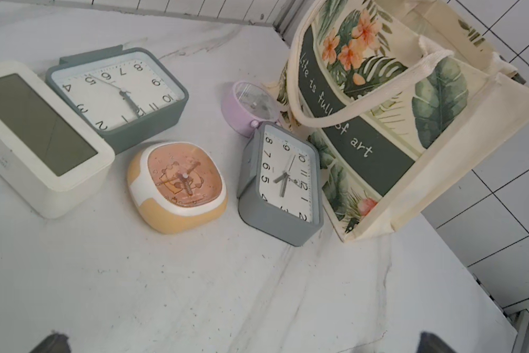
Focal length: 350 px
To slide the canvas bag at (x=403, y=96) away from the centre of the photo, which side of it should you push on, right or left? left
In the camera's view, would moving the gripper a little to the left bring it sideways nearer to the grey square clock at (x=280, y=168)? no
